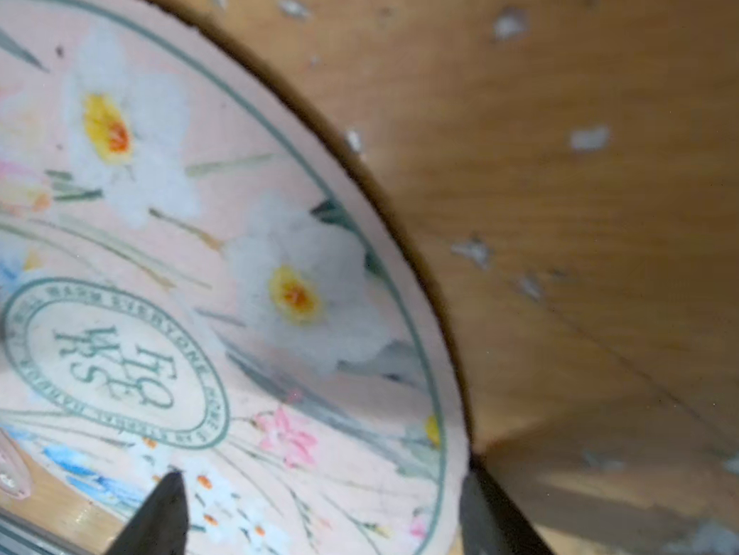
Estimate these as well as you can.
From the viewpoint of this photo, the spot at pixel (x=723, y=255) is 6.3 cm away.
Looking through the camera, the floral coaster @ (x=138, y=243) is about 9.6 cm away.
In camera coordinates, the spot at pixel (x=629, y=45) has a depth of 5.4 cm.
